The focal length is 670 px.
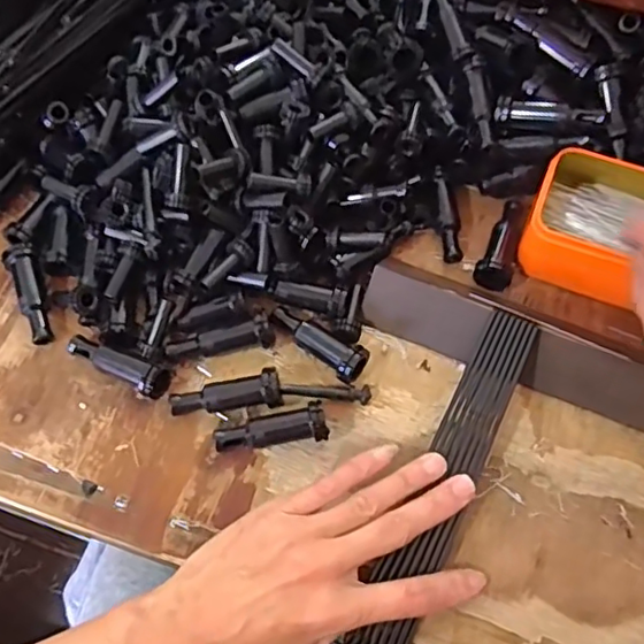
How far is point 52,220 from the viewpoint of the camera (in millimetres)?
444

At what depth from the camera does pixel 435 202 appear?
45.7 cm

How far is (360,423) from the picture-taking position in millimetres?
407

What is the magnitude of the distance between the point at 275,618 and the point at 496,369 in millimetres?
187

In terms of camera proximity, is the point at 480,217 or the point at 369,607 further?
the point at 480,217

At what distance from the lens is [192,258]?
1.384ft

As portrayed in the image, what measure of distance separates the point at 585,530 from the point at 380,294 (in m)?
0.184

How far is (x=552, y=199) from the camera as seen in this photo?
45.9cm

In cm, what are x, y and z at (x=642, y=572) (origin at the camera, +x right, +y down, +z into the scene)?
(17.8, 13.9, 36.7)

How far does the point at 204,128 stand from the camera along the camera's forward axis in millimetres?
436

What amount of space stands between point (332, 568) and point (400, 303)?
0.566 feet

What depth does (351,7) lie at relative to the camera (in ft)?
1.615

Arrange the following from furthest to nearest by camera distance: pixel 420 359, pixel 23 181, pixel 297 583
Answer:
1. pixel 23 181
2. pixel 420 359
3. pixel 297 583

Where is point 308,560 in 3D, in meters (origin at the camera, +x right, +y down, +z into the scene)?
(-0.007, 0.120, 0.333)

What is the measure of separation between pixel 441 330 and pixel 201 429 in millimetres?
162

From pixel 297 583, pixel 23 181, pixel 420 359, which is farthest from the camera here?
pixel 23 181

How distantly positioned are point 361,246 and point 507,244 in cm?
9.6

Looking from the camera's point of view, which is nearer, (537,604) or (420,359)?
(537,604)

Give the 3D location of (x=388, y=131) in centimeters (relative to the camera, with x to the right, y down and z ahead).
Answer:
(4.3, -12.3, 43.9)

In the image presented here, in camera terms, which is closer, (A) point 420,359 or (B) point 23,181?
(A) point 420,359

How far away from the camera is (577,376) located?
404 mm

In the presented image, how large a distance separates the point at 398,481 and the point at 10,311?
0.271 m

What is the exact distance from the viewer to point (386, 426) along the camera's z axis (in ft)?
1.329
